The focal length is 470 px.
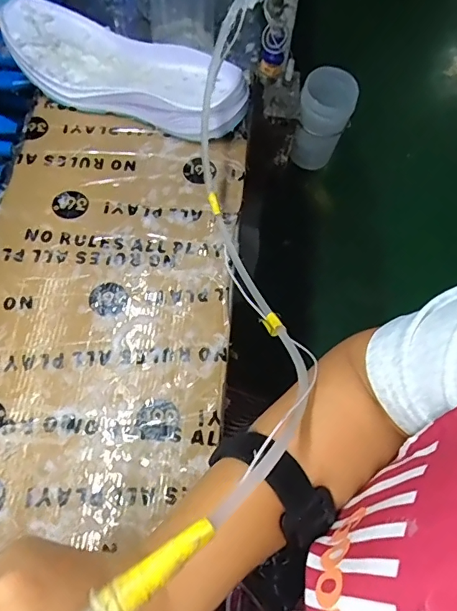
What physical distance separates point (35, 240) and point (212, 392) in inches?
8.72

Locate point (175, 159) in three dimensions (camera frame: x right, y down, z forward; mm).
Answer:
(-55, -153, 496)

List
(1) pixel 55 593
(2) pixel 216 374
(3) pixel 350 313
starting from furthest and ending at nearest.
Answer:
(3) pixel 350 313 → (2) pixel 216 374 → (1) pixel 55 593

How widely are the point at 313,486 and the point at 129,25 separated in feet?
1.961

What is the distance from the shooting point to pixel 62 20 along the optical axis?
20.82 inches

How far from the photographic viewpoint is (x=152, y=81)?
20.10 inches

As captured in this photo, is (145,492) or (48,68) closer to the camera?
(145,492)

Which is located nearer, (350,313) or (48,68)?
(48,68)

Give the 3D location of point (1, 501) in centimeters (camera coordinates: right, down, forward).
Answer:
(-17.0, 14.7, 35.1)

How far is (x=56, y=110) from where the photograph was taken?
515 mm

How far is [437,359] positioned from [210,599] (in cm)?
16.2

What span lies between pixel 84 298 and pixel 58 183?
0.439ft

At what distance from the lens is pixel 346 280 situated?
141.2 centimetres

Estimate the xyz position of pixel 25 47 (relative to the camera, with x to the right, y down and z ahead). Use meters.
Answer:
(-0.217, -0.275, 0.508)

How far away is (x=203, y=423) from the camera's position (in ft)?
1.252

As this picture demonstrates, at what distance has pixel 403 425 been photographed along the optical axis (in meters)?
0.268

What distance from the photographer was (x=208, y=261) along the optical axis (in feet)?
1.461

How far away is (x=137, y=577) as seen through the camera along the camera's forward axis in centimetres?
17.0

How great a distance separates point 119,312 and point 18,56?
0.305 meters

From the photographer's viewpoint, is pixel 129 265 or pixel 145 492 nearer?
pixel 145 492

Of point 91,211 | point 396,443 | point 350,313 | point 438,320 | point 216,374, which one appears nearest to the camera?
point 438,320

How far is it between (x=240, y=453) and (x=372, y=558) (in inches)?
3.60

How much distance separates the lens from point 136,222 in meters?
0.460
